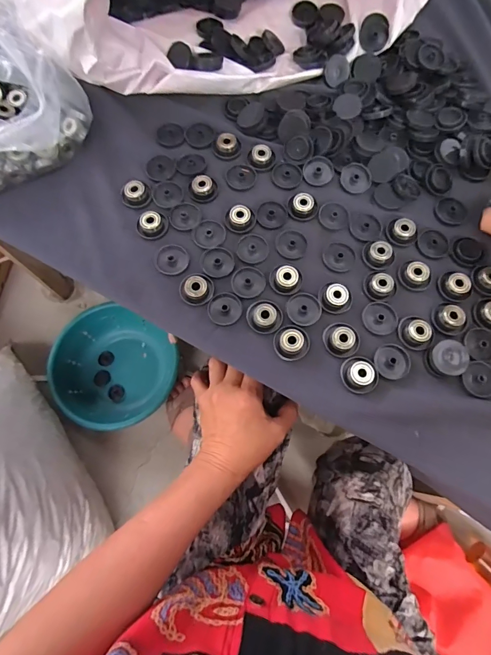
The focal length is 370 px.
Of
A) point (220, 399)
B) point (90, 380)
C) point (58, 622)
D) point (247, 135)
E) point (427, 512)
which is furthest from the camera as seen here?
point (90, 380)

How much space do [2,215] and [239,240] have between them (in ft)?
0.878

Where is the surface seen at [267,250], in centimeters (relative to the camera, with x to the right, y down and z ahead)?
(2.3, -8.0, 39.0)

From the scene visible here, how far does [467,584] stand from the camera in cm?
63.1

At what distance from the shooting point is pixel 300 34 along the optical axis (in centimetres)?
48.9

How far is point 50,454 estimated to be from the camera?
615 millimetres

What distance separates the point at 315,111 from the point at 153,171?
197 mm

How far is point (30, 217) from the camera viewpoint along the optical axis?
1.348ft

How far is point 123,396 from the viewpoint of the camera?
819 mm

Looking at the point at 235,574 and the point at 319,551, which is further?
the point at 319,551

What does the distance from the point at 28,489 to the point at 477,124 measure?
767 millimetres

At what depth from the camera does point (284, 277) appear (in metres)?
0.372

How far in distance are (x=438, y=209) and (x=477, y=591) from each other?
0.635 m

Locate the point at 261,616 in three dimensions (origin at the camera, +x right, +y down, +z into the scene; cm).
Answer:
(1.4, 24.1, 31.3)

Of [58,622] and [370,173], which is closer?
[58,622]

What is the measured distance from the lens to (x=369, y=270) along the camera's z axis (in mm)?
384

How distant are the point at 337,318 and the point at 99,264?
0.812ft

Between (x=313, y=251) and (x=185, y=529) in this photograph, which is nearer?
(x=185, y=529)

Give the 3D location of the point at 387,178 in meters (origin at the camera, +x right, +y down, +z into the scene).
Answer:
(0.156, -0.164, 0.413)

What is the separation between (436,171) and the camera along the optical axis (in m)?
0.413

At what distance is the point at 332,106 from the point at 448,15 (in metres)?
0.222

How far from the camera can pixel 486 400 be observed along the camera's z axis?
0.349 metres

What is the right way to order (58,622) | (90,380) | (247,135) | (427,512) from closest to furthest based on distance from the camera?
(58,622), (247,135), (427,512), (90,380)
